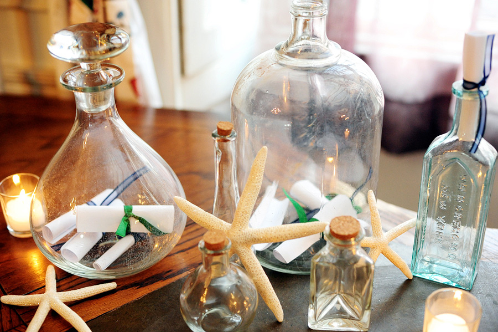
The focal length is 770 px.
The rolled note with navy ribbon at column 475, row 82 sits 674 millimeters from the camera.
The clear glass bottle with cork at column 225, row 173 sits 733 millimeters from the camera.
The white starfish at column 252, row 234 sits 699 millimeters from the camera.
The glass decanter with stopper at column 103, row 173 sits 767 millimeters from the camera.
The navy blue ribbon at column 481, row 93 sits 679 millimeters from the camera.
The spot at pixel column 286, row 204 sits 801 millimeters from the camera.
